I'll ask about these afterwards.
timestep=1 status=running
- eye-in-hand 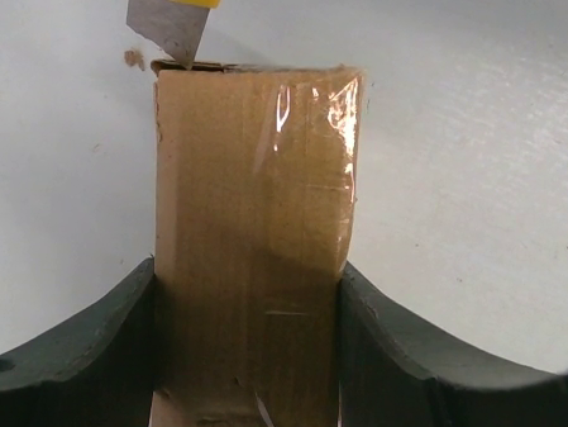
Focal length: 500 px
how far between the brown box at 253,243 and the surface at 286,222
approximately 1.0 cm
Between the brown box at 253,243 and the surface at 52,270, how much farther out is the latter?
approximately 11.9 cm
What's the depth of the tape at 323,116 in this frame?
approximately 11.7 cm
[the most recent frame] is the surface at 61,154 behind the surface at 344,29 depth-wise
yes
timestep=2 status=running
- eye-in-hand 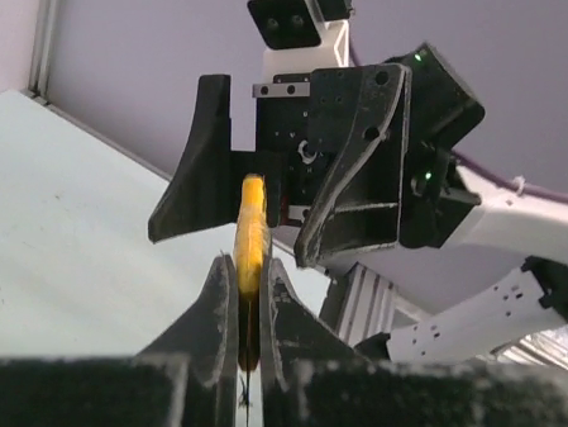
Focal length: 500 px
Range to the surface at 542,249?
approximately 46.6 cm
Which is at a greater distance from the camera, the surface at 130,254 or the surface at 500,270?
the surface at 500,270
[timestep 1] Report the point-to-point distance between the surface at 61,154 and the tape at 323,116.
approximately 16.3 cm
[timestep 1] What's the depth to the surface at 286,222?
approximately 11.9 cm
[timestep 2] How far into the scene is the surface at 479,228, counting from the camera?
approximately 42.7 cm
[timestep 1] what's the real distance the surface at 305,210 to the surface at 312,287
approximately 1.8 cm
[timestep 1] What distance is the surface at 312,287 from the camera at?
approximately 12.0 cm
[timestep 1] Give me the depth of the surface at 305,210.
approximately 11.8 cm
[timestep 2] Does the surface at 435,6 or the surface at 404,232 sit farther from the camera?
the surface at 435,6
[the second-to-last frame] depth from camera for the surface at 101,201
approximately 23.0 cm
